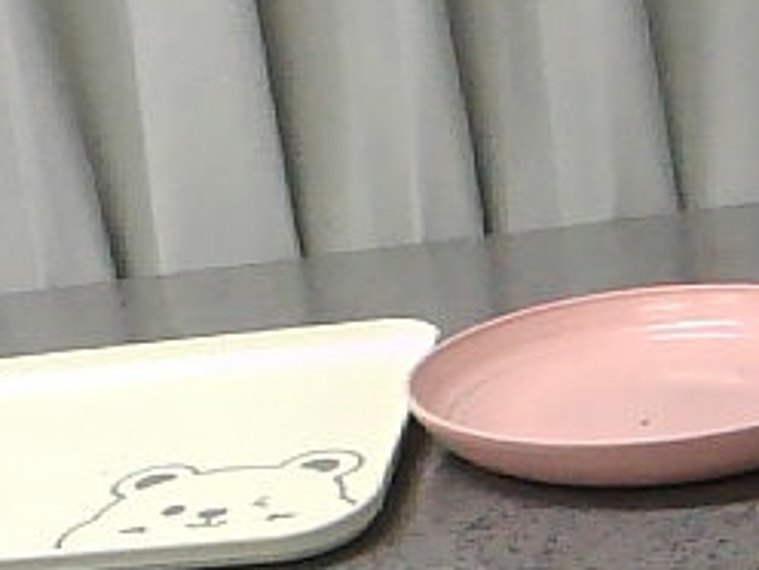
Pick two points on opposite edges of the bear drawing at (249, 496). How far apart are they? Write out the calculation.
True size ≈ 9.9 cm
Endpoints: (99, 509), (343, 488)
Size in the image = √((343 - 99)² + (509 - 488)²) = 245 px
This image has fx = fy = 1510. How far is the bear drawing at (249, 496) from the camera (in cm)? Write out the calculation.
Distance = focal length · true size / size in the image = 1510 · 9.9 / 245 = 61.0 cm
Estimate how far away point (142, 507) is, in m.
0.587
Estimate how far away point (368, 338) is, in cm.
75.5
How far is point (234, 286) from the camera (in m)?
0.968
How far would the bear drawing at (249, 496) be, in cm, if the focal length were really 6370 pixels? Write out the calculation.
Distance = focal length · true size / size in the image = 6370 · 9.9 / 245 = 257.4 cm
